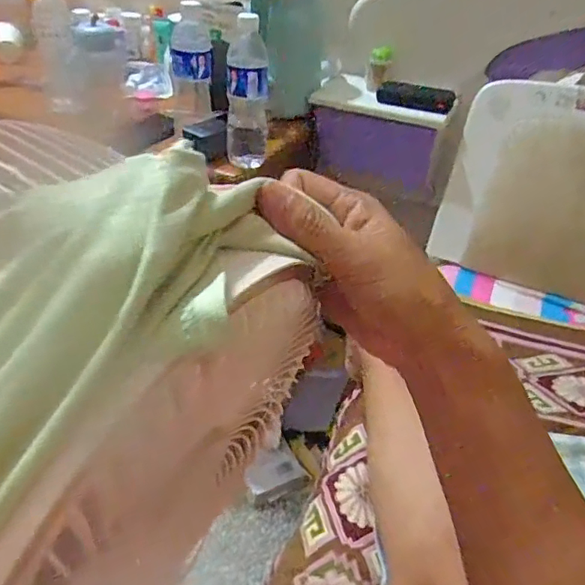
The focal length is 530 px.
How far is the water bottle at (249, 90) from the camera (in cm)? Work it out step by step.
Endpoints: (247, 12), (247, 169)
True span ~ 24.8 cm
Apparent span = 169 - 12 = 157 px
Depth = focal length * true span / apparent span = 530 * 24.8 / 157 = 83.7 cm
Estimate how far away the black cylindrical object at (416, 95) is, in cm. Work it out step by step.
Endpoints: (376, 90), (454, 104)
True span ~ 14.9 cm
Apparent span = sqrt((454 - 376)**2 + (104 - 90)**2) = 79 px
Depth = focal length * true span / apparent span = 530 * 14.9 / 79 = 100.0 cm
